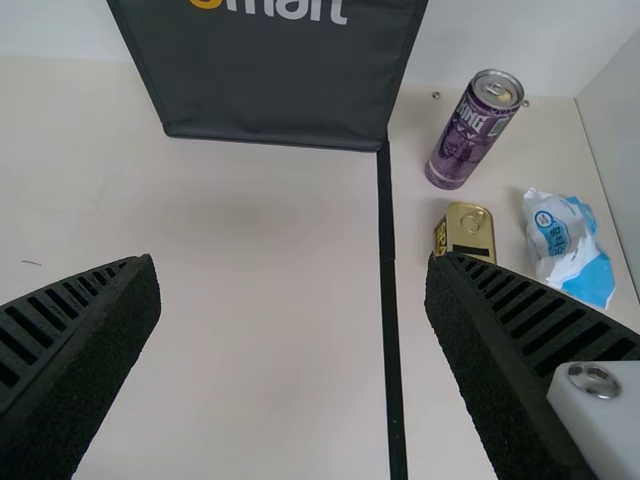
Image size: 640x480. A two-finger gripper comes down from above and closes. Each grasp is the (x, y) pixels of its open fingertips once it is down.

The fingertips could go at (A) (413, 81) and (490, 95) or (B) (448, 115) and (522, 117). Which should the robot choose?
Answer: B

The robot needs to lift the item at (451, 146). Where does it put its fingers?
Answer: [[452, 93], [517, 127]]

